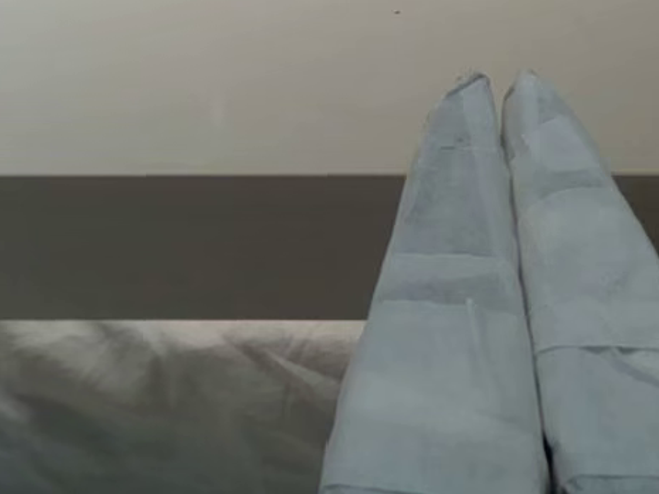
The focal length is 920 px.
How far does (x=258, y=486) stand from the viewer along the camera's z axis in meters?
0.715

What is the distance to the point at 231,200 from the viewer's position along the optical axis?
1.095ft

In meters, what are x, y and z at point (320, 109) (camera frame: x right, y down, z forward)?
(-0.003, -0.052, 0.343)

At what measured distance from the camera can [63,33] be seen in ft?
1.269

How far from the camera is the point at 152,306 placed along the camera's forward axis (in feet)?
1.282

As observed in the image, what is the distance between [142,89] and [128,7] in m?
0.056

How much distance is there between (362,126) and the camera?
0.336 metres

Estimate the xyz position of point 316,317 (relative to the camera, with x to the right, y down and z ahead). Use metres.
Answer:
(-0.005, 0.028, 0.386)

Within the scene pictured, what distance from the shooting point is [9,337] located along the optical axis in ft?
2.259

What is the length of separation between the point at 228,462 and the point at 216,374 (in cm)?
7.7

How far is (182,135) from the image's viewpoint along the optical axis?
342 millimetres

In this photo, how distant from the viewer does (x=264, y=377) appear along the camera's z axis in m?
0.669

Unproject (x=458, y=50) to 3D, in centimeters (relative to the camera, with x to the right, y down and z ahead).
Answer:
(5.1, -7.9, 35.9)

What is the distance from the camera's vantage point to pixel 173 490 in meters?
0.729
